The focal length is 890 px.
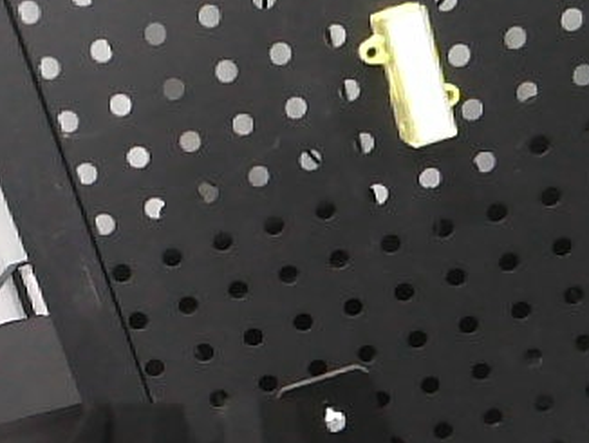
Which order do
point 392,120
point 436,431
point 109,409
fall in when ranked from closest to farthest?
point 109,409 → point 392,120 → point 436,431

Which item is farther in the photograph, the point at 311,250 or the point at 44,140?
the point at 311,250

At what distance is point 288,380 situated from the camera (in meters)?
0.277

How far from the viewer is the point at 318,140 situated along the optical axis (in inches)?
10.16

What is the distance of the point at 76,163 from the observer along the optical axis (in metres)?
0.250

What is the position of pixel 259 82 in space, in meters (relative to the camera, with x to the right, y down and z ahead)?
(-0.010, -0.039, 0.251)

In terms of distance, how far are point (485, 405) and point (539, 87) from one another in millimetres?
99

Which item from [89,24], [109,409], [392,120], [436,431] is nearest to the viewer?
[109,409]

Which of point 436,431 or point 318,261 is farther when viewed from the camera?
point 436,431

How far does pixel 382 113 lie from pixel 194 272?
2.83 inches

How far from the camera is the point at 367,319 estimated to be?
275 millimetres

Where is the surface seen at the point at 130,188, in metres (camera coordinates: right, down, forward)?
(-0.047, -0.009, 0.253)

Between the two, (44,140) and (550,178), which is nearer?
(44,140)

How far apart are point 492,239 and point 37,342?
0.173 m

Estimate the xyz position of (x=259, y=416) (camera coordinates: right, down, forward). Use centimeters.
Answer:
(-0.4, 2.3, 10.4)

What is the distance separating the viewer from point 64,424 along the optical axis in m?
0.324

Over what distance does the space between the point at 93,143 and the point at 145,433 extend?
0.530 ft

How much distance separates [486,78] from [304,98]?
5.3 centimetres

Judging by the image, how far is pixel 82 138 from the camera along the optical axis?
9.77 inches

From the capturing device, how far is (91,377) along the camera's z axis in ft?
0.877

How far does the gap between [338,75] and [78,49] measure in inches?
2.88

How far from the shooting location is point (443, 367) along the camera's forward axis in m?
0.282

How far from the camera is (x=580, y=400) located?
0.950 ft
